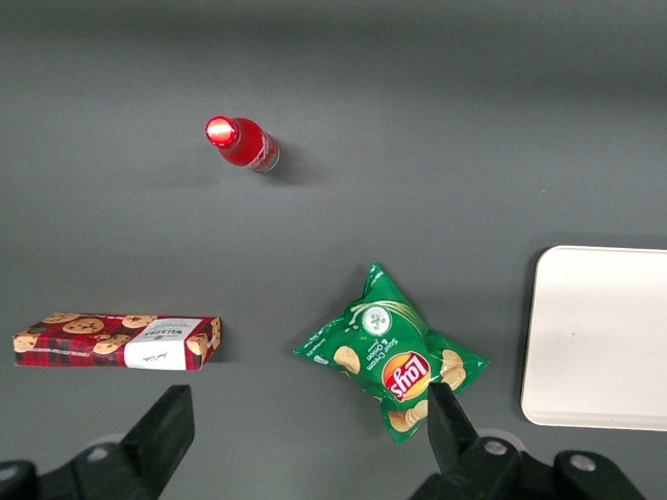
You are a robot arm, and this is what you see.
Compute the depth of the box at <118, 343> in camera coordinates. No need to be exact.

51 cm.

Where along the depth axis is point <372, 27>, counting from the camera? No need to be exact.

53 cm.

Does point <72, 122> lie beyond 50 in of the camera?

No.

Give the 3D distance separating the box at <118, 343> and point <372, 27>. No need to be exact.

53 cm.

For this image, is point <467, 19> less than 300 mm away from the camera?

No.

